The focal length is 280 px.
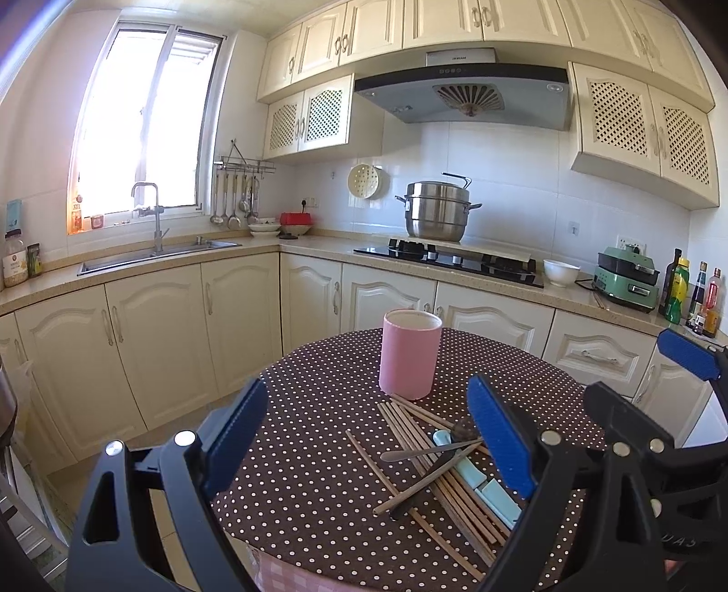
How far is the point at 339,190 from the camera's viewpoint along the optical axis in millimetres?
1783

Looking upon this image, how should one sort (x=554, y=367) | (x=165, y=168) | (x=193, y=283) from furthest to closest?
(x=165, y=168) → (x=193, y=283) → (x=554, y=367)

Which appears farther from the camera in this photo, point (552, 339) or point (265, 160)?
point (265, 160)

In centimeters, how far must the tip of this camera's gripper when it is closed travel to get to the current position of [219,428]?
7.3

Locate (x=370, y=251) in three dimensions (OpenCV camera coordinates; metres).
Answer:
(0.020, -0.227, 1.191)

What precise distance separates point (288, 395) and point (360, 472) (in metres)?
0.17

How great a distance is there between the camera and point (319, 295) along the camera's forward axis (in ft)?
4.18

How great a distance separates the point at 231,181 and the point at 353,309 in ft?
4.01

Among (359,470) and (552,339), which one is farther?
(552,339)

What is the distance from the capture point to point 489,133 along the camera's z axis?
45.46 inches

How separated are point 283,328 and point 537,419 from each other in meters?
1.35

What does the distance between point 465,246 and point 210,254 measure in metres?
1.04

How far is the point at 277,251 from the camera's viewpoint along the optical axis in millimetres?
1336

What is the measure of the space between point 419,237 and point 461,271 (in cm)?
28.6

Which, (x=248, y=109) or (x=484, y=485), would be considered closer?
(x=484, y=485)

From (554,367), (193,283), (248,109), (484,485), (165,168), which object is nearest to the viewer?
(484,485)

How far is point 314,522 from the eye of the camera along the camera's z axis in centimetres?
19.3

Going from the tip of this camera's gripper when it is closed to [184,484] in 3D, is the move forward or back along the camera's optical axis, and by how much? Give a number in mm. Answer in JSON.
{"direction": "back", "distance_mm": 81}

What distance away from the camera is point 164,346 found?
3.039ft

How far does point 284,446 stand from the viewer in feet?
0.93

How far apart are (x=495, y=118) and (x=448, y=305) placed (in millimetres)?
1026

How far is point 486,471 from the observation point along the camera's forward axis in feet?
0.84

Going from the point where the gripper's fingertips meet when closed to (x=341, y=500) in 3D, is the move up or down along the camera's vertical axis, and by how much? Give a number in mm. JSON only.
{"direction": "down", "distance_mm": 154}

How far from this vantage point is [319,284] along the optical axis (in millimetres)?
1258

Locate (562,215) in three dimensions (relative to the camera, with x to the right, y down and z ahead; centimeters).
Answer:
(95.1, -43.1, 105.8)

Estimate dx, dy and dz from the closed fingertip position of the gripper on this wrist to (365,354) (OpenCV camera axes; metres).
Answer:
(-0.001, 0.057, 0.380)

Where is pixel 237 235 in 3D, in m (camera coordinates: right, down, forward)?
(-0.855, -0.457, 1.689)
